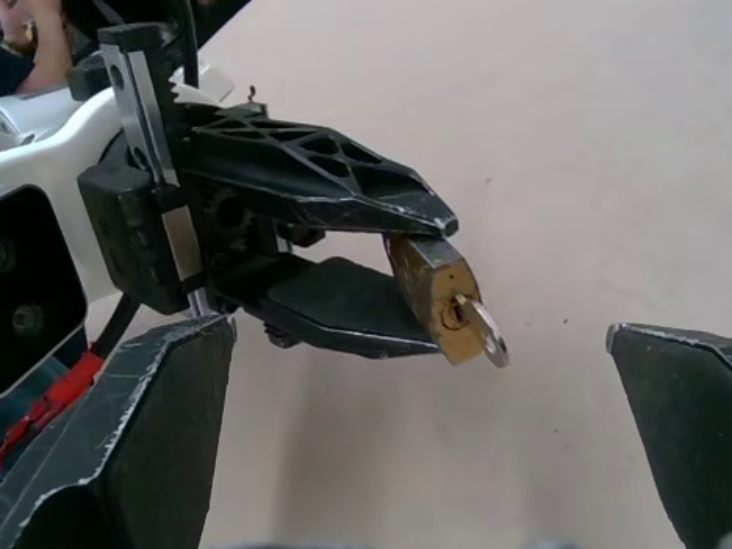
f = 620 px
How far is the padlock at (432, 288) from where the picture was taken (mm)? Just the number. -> 122
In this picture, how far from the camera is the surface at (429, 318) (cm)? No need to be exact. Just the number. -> 13
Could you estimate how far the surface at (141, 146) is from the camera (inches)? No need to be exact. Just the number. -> 6
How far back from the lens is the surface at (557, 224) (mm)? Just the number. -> 247
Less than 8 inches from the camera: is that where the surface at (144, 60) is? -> yes
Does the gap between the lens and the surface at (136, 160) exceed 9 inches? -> no
